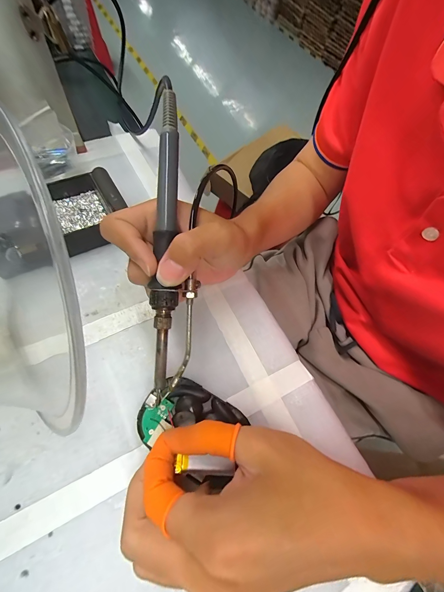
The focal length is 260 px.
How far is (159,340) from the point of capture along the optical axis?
7.05 inches

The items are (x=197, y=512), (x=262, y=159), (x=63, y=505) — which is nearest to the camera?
(x=197, y=512)

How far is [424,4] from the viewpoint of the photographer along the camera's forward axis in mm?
174

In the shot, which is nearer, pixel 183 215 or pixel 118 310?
pixel 183 215

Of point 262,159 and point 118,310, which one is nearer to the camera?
point 118,310

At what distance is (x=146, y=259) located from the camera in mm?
166

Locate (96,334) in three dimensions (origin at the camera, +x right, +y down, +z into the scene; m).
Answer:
(-0.109, 0.034, 0.225)

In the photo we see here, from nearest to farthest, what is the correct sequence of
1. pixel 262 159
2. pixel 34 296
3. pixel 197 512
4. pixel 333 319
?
pixel 197 512
pixel 34 296
pixel 333 319
pixel 262 159

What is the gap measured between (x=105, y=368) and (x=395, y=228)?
11.34 inches

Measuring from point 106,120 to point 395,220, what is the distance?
0.392m

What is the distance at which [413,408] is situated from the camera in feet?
1.095

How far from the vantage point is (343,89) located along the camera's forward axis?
0.269 m

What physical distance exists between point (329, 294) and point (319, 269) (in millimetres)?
40

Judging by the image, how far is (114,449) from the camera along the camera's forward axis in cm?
19.0

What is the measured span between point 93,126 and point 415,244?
0.421 metres

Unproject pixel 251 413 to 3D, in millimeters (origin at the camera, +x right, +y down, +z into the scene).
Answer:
(24, 94, 208)

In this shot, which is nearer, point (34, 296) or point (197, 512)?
point (197, 512)

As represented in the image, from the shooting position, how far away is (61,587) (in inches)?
6.12

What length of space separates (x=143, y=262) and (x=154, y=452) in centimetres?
11.9

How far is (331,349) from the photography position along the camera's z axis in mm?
375

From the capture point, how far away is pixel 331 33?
1929 mm

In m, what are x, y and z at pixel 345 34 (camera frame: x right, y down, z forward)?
(0.891, -1.881, 1.872)

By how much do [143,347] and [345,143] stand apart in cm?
30.3
